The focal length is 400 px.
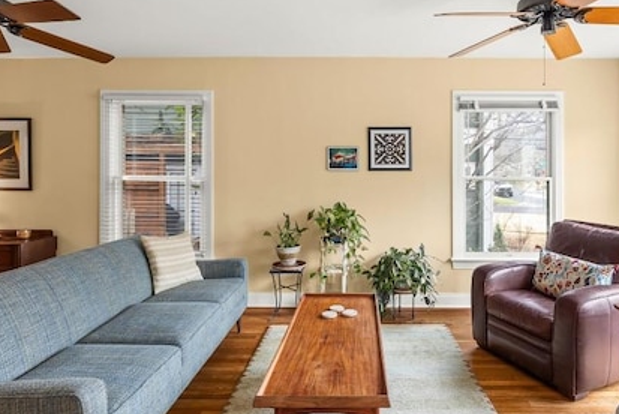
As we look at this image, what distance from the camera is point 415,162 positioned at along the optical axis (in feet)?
13.3

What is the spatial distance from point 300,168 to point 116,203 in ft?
6.41

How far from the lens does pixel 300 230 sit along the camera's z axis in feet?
13.7

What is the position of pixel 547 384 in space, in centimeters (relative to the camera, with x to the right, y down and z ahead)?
(156, 115, 255)

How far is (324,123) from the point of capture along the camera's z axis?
4127 millimetres

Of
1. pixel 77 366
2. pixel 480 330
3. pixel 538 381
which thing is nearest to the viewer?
pixel 77 366

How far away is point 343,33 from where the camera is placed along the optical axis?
3.34 metres

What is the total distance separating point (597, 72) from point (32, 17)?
186 inches

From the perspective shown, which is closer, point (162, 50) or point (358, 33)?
point (358, 33)

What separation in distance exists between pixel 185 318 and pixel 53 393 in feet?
3.66

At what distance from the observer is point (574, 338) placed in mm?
2290

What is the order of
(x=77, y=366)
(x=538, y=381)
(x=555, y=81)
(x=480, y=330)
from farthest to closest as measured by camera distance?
(x=555, y=81) > (x=480, y=330) > (x=538, y=381) > (x=77, y=366)

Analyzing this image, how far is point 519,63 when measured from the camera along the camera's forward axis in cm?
385

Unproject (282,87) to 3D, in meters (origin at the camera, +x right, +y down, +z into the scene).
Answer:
(-0.26, -1.25, 4.14)

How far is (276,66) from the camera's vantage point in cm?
413

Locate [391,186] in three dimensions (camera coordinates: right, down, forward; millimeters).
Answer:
(875, -220, 4109)

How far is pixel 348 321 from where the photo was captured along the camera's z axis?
8.76 feet

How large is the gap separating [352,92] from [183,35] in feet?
5.44

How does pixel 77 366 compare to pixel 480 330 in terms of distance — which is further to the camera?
pixel 480 330

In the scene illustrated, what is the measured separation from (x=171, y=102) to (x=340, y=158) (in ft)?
6.06

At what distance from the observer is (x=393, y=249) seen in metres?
3.84

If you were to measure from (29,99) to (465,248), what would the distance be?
15.7 ft

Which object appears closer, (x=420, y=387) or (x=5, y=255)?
(x=420, y=387)
